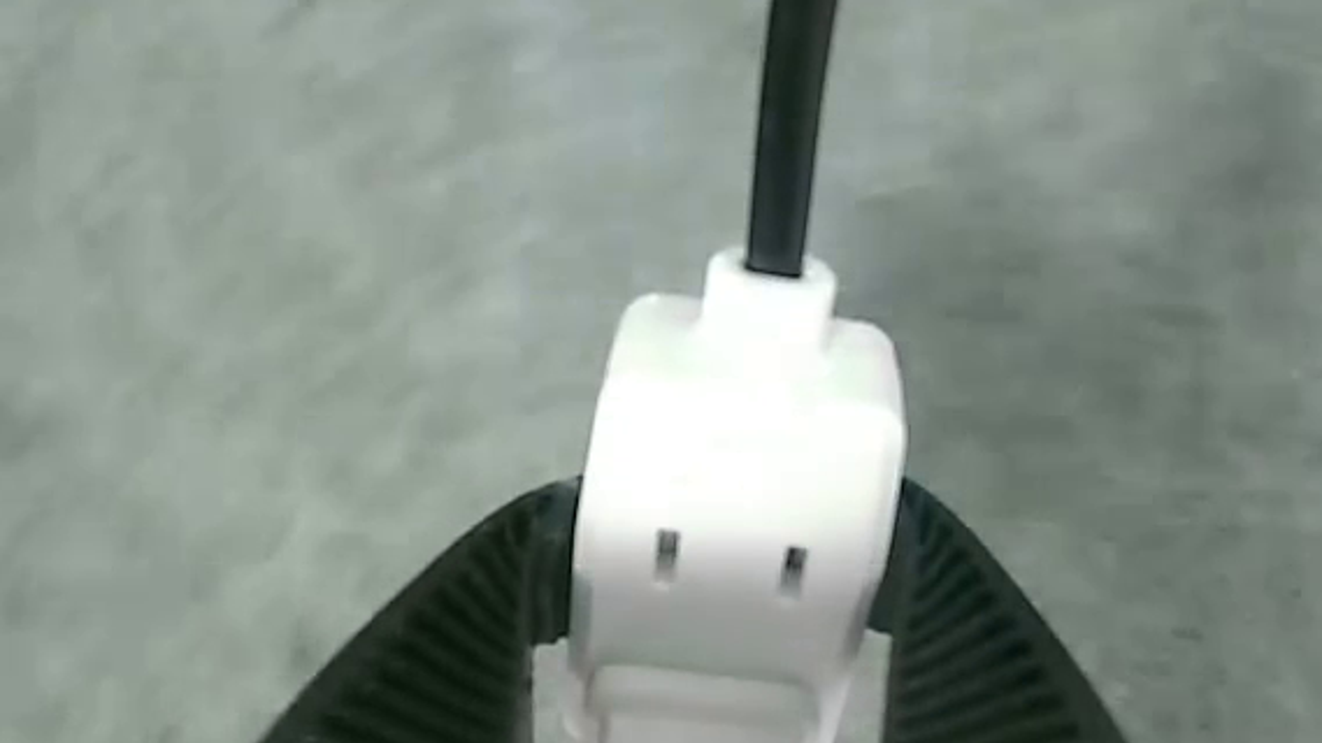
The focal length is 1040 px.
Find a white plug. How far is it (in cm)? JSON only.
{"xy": [746, 446], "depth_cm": 11.2}
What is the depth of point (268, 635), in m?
0.176
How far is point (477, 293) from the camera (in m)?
0.168
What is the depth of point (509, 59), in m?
0.160
